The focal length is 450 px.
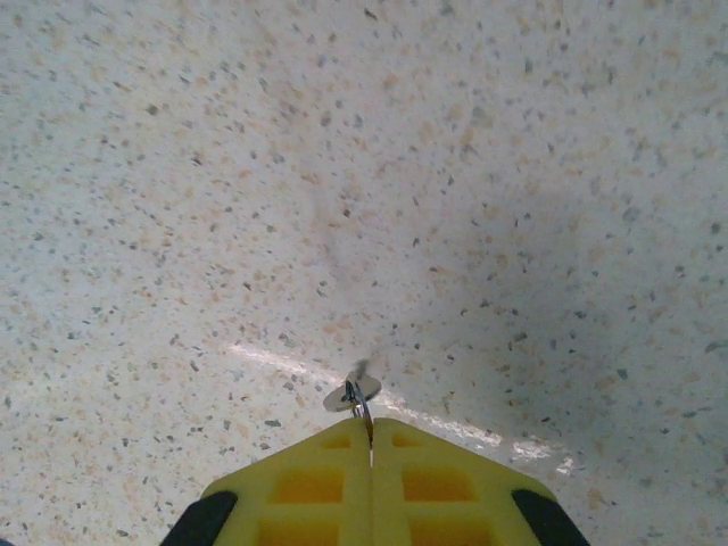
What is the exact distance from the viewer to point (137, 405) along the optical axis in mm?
162

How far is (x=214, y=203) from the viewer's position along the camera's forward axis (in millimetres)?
143

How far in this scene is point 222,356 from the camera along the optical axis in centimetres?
14.8

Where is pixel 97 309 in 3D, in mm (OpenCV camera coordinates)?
(-99, 12, 163)

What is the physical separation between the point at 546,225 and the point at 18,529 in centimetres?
24.1

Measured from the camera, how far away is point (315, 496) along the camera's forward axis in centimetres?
7.4

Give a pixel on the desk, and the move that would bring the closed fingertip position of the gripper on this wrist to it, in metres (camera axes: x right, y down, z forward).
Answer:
[478,171], offset (0.028, -0.063, 0.024)

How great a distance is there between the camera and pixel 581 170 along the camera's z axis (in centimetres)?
11.0

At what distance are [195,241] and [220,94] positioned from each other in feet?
0.155

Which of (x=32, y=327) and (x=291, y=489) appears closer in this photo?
(x=291, y=489)

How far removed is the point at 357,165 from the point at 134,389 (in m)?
0.115

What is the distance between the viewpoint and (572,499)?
11.8 cm

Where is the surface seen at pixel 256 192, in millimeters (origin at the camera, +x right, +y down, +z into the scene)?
(-34, -26, 138)

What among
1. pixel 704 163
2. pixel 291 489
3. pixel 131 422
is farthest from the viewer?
pixel 131 422

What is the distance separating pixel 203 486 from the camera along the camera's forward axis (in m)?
0.156

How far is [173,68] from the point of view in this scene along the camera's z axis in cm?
14.3

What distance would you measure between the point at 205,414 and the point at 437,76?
0.426 feet

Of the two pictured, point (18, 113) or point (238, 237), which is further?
point (18, 113)

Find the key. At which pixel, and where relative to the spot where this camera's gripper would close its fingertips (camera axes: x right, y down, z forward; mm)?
(349, 397), offset (-6, 0, 35)
